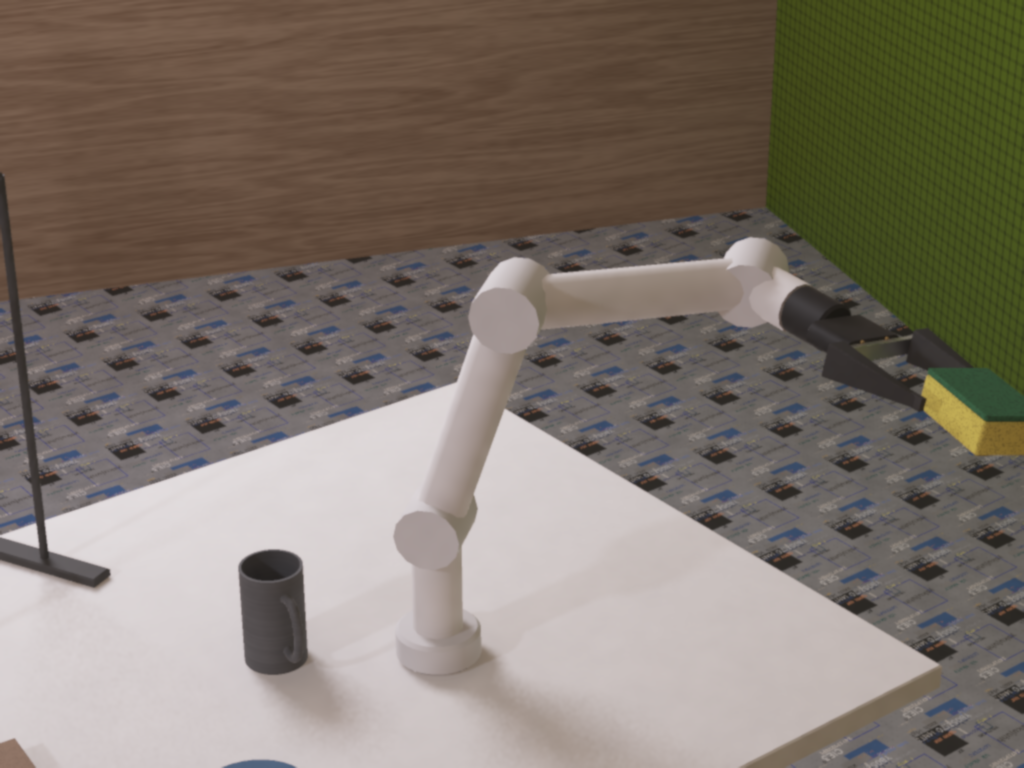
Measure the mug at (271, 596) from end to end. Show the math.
Physical span ≈ 12.9 cm
Endpoints: (269, 549), (276, 674)
Span in the image = sqrt((276 - 269)^2 + (674 - 549)^2) = 125 px
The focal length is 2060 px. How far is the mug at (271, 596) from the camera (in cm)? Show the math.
Distance = focal length * physical span / span in the image = 2060 * 12.9 / 125 = 212.6 cm
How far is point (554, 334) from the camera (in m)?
5.128
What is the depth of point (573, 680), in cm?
212.4
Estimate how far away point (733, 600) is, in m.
2.262
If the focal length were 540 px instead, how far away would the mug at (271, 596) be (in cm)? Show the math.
Distance = focal length * physical span / span in the image = 540 * 12.9 / 125 = 55.7 cm
